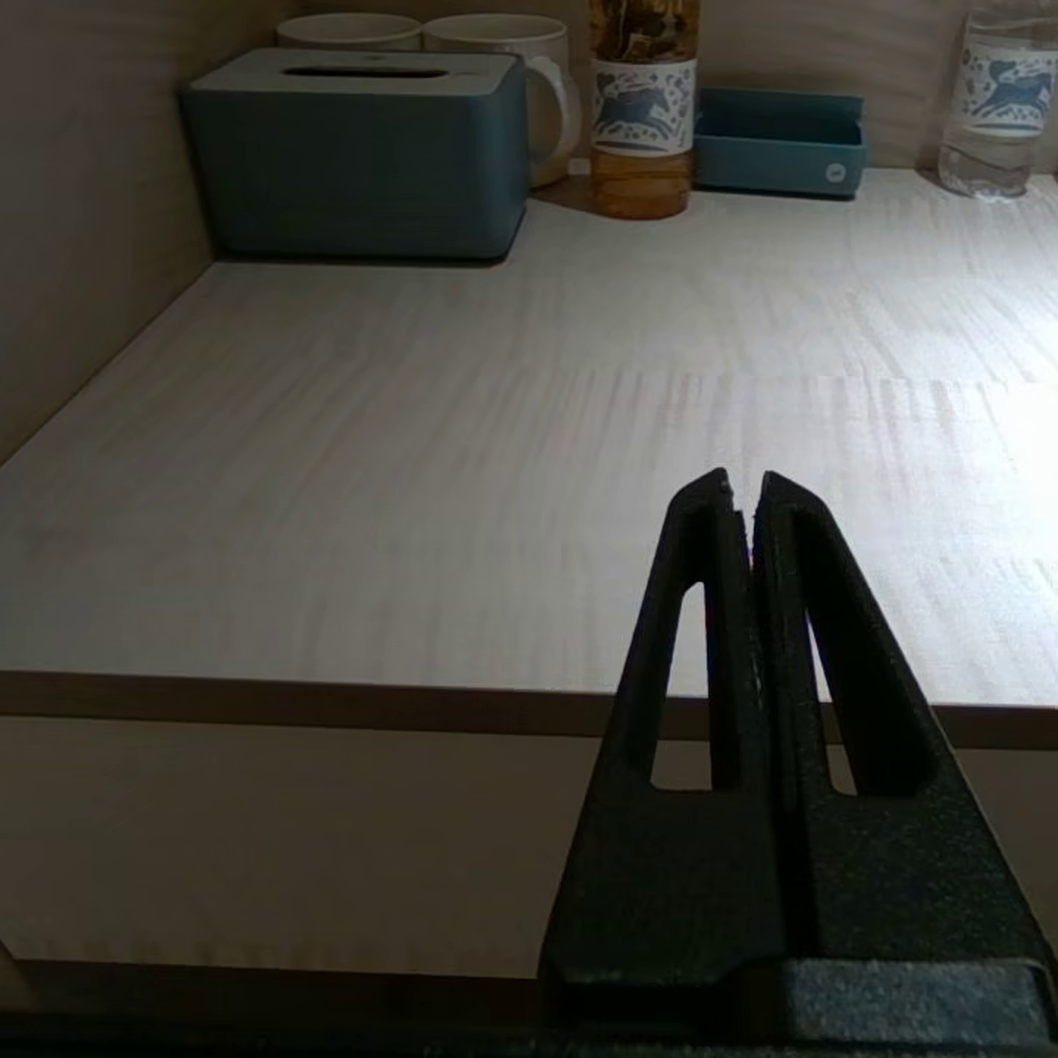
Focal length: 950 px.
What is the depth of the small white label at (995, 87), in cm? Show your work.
True span ≈ 5.6 cm
Opposite edges: (958, 80), (1052, 98)
Apparent span = sqrt((1052 - 958)^2 + (98 - 80)^2) = 96 px
Depth = focal length * true span / apparent span = 950 * 5.6 / 96 = 55.4 cm
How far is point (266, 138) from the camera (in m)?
0.443
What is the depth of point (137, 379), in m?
0.396
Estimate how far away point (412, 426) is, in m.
0.375
